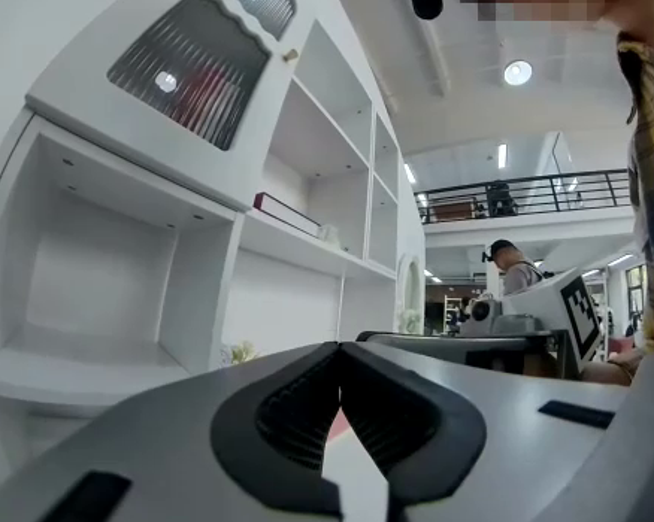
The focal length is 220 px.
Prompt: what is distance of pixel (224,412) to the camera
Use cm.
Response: about 5.7 centimeters

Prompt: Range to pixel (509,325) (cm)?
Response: about 13.5 centimeters

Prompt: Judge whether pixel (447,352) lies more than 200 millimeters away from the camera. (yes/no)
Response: no

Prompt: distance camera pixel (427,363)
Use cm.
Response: about 8.2 centimeters

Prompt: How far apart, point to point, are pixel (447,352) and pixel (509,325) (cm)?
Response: about 6.6 centimeters

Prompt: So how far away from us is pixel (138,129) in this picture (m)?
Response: about 0.168 meters

